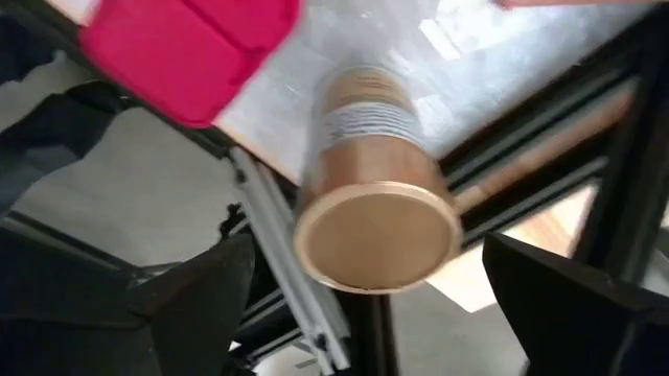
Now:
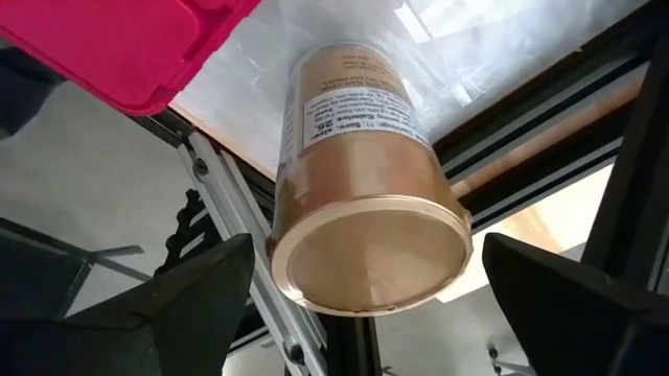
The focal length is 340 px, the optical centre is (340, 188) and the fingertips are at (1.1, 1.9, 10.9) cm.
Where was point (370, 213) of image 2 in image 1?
[372, 196]
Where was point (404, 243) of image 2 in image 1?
[402, 224]
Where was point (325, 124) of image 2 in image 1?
[338, 131]
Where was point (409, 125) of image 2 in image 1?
[408, 131]
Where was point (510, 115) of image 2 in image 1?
[515, 124]
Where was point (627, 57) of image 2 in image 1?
[621, 69]
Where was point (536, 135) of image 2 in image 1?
[544, 141]
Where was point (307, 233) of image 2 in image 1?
[321, 213]
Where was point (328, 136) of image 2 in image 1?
[340, 140]
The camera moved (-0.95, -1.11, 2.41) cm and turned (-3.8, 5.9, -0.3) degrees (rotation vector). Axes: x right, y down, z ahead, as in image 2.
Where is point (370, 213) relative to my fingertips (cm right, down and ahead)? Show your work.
Same point in image 1: (372, 196)
Lens distortion: small
With the camera's turn undone = (372, 196) rotated by (3.8, -5.9, 0.3) degrees = (337, 174)
Parallax in y = 174 − 213 = -39 px
Pixels from centre = 174 − 188 = -14 px
Depth = (focal length × move down − pixels from centre × move ahead) / parallax = (340 × (-1.11) − (-14) × 2.41) / (-39) = (-377.4 − (-33.74)) / (-39) = -343.66 / (-39) = 8.8 cm
Right of the camera = (x − centre x) × depth / focal length = (370 − 340) × 8.8 / 340 = 0.8 cm
Down from the camera = (y − centre y) × depth / focal length = (213 − 188) × 8.8 / 340 = 0.6 cm
Offset = (right, down, depth) − fingertips = (0.8, 0.6, 8.8) − (1.1, 1.9, 10.9) = (-0.3, -1.3, -2.1) cm
Between the fingers? no
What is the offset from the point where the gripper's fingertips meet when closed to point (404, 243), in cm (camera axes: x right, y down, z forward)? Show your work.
Same point in image 1: (402, 224)
Lens distortion: small
With the camera's turn undone = (402, 224) rotated by (3.8, -5.9, 0.3) degrees = (366, 201)
Parallax in y = 201 − 243 = -42 px
Pixels from centre = 201 − 188 = 13 px
Depth = (focal length × move down − pixels from centre × move ahead) / parallax = (340 × (-1.11) − 13 × 2.41) / (-42) = (-377.4 − 31.33) / (-42) = -408.73 / (-42) = 9.7 cm
Right of the camera = (x − centre x) × depth / focal length = (404 − 340) × 9.7 / 340 = 1.8 cm
Down from the camera = (y − centre y) × depth / focal length = (243 − 188) × 9.7 / 340 = 1.6 cm
Offset = (right, down, depth) − fingertips = (1.8, 1.6, 9.7) − (1.1, 1.9, 10.9) = (0.7, -0.3, -1.2) cm
Between the fingers? yes
